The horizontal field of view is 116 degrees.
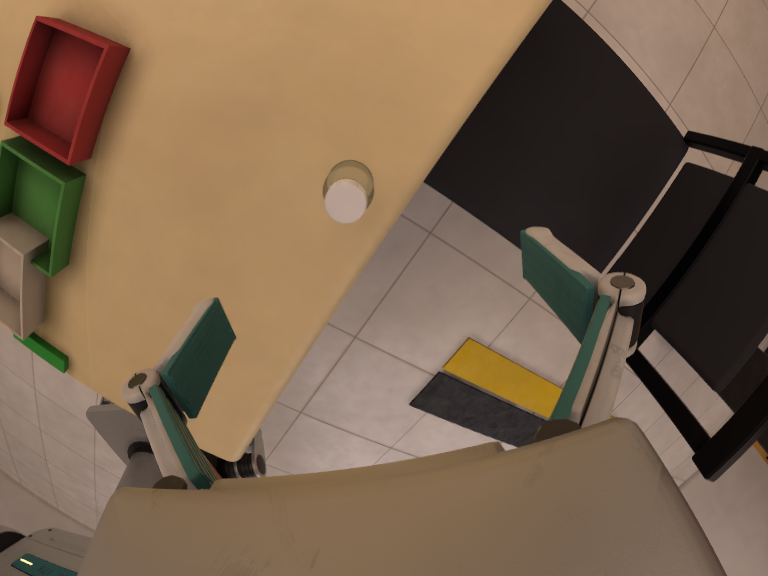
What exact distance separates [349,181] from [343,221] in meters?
0.031

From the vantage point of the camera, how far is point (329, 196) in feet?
0.898

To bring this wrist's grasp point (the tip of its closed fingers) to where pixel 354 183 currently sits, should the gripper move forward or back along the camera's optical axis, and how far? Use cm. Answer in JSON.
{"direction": "forward", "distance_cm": 10.3}

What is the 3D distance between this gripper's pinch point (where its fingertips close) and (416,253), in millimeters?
1027

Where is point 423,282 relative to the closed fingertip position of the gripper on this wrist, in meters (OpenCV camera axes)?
(0.136, -0.017, 1.063)

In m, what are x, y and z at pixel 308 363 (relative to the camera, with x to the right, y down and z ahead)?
(-0.280, 0.280, 1.369)

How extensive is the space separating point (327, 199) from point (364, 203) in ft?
0.091

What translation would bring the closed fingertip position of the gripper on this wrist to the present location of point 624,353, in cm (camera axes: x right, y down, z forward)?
(7.4, 1.9, -8.2)

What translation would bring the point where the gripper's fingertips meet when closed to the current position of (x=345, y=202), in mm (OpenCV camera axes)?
(-22, -63, 104)

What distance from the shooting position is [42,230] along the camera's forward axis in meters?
0.344

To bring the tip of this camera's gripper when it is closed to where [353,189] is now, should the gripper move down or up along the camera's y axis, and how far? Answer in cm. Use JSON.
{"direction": "up", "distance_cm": 7.2}

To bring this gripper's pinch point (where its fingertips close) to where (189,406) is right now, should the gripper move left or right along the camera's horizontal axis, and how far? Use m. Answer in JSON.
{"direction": "left", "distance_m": 0.068}

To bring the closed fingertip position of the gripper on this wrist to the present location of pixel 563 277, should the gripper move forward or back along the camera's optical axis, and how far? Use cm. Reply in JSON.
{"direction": "back", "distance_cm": 4.7}

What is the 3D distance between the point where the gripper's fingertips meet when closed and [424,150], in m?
0.217

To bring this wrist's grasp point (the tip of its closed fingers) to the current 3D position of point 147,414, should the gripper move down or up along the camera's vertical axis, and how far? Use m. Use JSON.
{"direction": "down", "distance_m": 0.045}

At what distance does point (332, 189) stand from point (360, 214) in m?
0.028

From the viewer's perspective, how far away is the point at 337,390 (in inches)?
56.51

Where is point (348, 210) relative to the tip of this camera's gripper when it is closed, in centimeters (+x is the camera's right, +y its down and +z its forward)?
(-2.0, -5.7, 10.7)

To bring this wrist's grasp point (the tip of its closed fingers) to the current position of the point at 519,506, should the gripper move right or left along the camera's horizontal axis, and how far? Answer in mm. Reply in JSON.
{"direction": "right", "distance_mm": 24}

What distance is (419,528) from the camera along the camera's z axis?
0.042 m
